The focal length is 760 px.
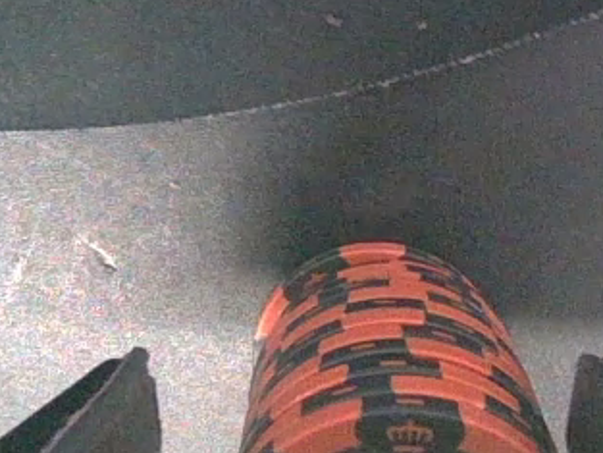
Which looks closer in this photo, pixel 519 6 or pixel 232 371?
pixel 519 6

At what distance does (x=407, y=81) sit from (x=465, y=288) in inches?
1.26

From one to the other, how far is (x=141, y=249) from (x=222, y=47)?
0.04m

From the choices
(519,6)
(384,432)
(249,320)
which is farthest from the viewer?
(249,320)

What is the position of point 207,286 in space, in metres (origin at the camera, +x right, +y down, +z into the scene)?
(-0.015, 0.009, 0.124)

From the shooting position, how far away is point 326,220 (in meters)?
0.12

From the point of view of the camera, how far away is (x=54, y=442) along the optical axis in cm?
7.3

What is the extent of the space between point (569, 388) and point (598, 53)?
0.06 m

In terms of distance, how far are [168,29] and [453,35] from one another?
0.04 m

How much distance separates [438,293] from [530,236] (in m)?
0.02

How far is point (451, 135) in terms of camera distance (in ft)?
0.37

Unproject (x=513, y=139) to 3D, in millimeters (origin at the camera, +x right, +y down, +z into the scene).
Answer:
(32, -13, 112)

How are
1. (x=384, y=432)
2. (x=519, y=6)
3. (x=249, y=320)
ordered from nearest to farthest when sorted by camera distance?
(x=384, y=432)
(x=519, y=6)
(x=249, y=320)

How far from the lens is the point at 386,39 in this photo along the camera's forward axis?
0.348ft

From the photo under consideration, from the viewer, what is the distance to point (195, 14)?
0.11 meters

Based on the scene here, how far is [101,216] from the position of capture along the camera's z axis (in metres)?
0.12

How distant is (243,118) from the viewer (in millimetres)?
114

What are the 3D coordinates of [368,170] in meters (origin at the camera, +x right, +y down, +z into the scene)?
(0.010, -0.009, 0.115)

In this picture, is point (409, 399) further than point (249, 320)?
No

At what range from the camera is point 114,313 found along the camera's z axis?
0.13 meters

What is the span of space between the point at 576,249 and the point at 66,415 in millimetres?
79

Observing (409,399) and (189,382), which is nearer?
(409,399)

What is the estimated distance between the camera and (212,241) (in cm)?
12.2
